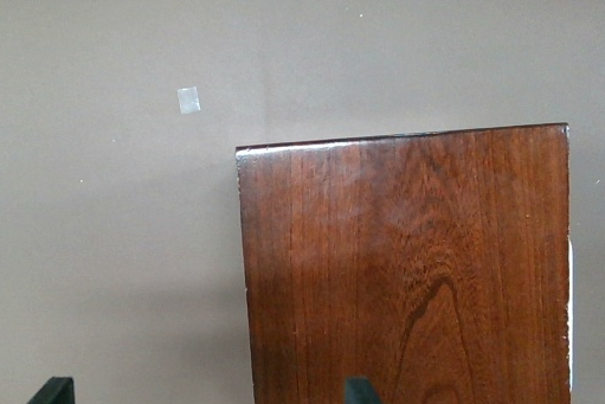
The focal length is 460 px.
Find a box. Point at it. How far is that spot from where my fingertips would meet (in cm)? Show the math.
Where the fingertips would meet: pixel (206, 396), depth ≈ 16.4 cm
Box: pixel (411, 313), depth ≈ 36.4 cm
Forward = object depth − fingertip depth = 36.4 − 16.4 = 20.0 cm
Right of the fingertips ≈ 15.0 cm
Down from the fingertips ≈ 1.0 cm
Total distance = √(forward² + right² + down²) = √(20.0² + 15.0² + 1.0²) = 25.0 cm
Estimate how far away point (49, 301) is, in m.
0.589
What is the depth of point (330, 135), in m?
0.560
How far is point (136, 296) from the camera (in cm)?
58.4
